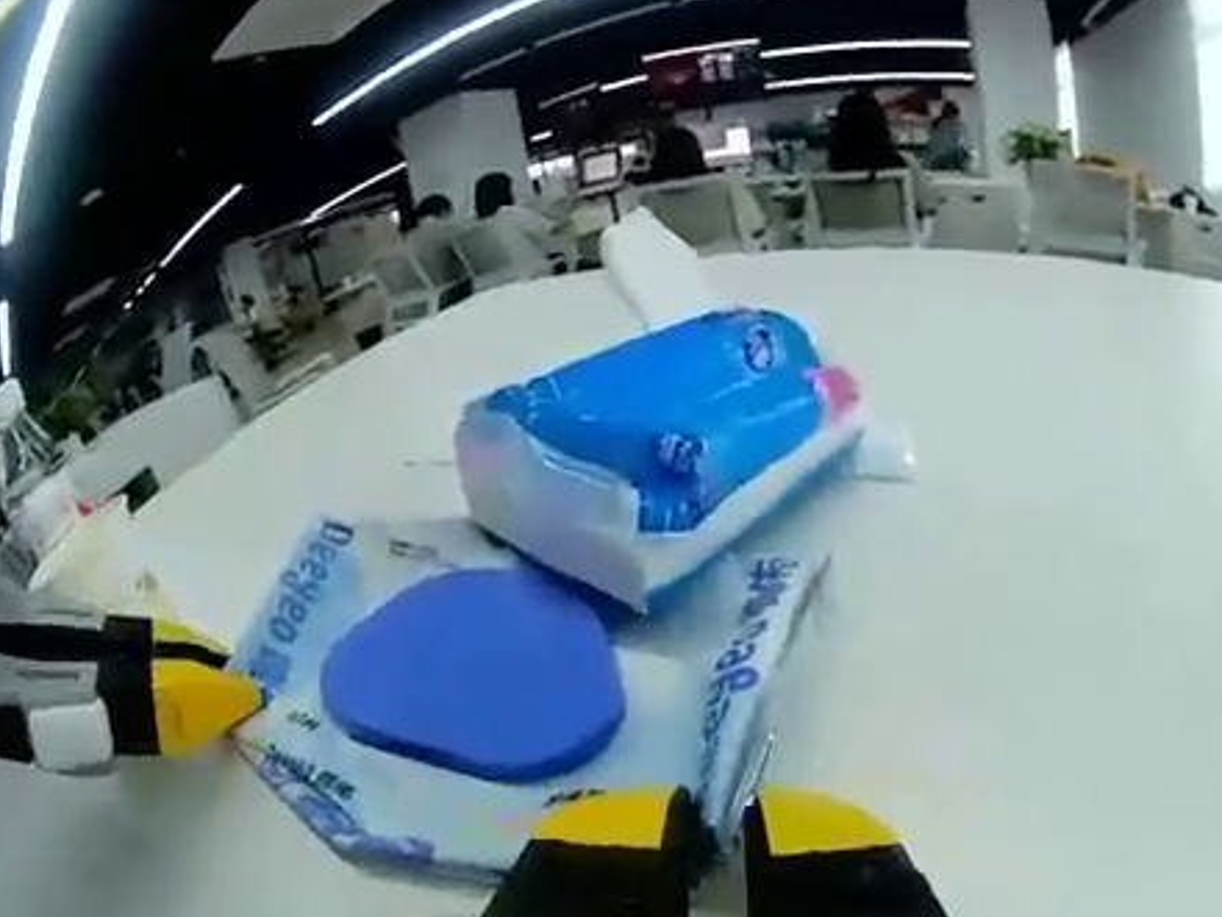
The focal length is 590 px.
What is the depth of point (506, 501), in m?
0.20
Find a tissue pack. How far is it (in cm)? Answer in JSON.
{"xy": [617, 468], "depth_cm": 17.1}
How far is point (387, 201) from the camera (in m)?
4.16
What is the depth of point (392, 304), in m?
3.18
